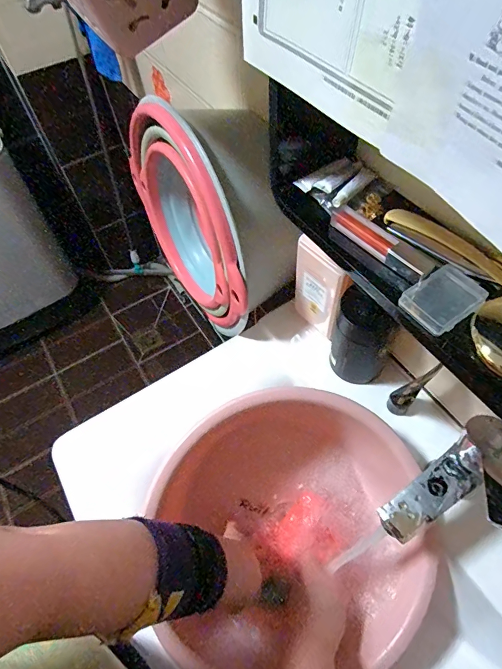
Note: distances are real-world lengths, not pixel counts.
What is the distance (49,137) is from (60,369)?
3.050ft

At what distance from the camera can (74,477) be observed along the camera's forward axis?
0.616 meters

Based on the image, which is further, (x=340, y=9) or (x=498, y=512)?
(x=498, y=512)

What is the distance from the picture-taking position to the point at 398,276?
1.145ft

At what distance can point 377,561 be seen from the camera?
0.521m

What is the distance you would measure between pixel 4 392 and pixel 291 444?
158.2 centimetres

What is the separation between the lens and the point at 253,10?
27.2 cm

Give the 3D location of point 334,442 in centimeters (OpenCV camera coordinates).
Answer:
(12.9, 16.7, 60.9)

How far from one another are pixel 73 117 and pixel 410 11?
1484mm

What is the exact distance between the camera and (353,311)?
1.683 ft

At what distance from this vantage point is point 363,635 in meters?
0.481

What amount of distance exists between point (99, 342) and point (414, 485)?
163.5cm

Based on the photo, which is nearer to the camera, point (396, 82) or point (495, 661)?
point (396, 82)

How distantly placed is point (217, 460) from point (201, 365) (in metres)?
0.157

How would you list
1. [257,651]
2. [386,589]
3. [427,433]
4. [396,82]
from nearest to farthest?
[396,82] < [257,651] < [386,589] < [427,433]

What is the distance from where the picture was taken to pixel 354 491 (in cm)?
58.0

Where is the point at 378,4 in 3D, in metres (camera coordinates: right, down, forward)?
(0.063, -0.164, 0.196)

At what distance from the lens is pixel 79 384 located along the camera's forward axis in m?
1.768

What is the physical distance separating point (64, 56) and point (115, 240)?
752 millimetres

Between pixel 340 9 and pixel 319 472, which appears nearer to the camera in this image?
pixel 340 9

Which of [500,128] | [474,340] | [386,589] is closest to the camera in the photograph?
[500,128]

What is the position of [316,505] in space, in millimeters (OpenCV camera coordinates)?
(94, 244, 561)

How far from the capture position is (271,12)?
0.260m
